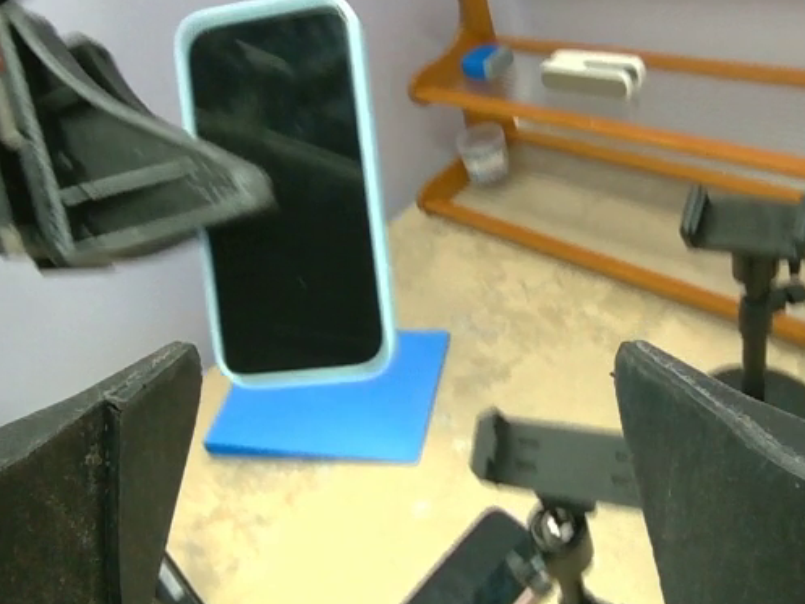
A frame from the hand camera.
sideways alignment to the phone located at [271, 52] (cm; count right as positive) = -5
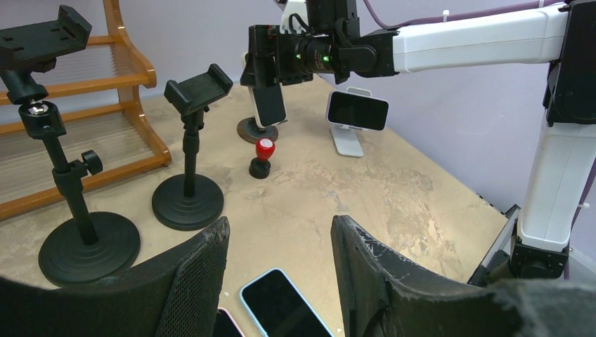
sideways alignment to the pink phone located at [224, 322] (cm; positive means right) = -9
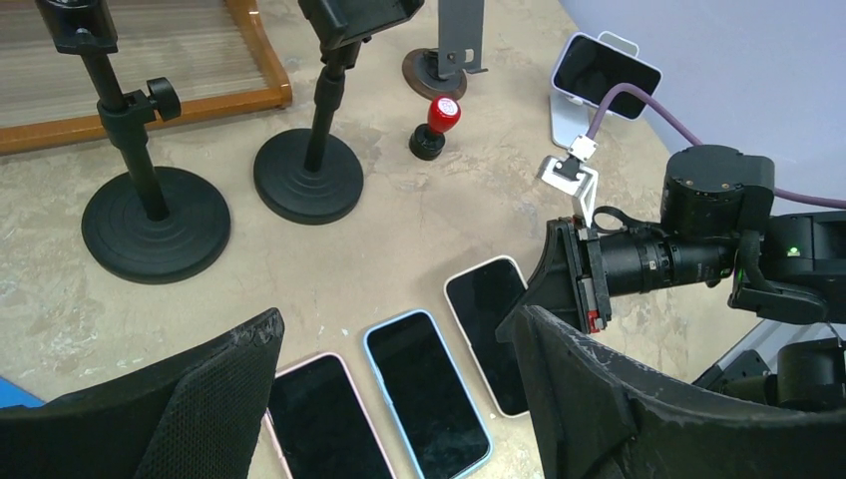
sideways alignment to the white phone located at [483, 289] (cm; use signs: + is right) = +7
